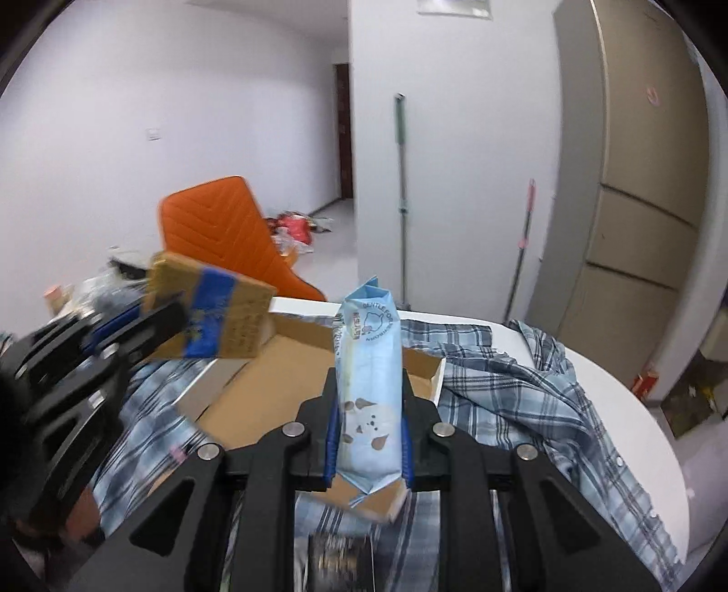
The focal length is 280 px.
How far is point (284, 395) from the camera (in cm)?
30.2
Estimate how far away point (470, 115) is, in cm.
93.3
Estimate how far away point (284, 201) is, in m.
2.794
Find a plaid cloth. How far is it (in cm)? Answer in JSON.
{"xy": [506, 403], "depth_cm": 25.9}
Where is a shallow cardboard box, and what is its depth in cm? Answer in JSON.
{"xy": [264, 397], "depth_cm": 29.8}
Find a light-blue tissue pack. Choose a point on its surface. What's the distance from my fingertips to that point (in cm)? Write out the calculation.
Where the fingertips would meet: pixel (364, 381), depth ~ 12.9 cm
Light-blue tissue pack: pixel (367, 338), depth ~ 10.6 cm
Ahead = object depth - fingertip depth = 10.6 - 12.9 = -2.3 cm
Right of the fingertips ~ 0.1 cm
Down from the fingertips ~ -2.4 cm
Straight-line distance = sqrt(ahead**2 + right**2 + down**2) = sqrt((-2.3)**2 + 0.1**2 + (-2.4)**2) = 3.3 cm
